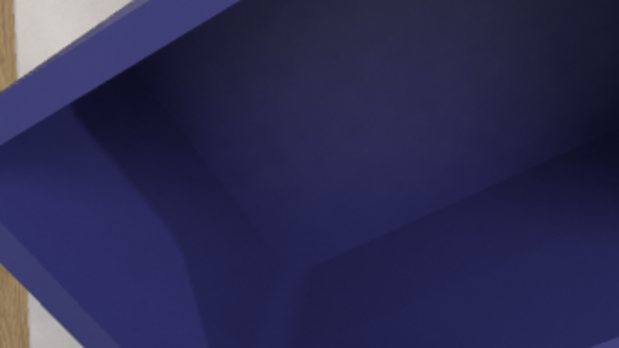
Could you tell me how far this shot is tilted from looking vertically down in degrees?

30

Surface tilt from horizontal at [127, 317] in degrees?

90

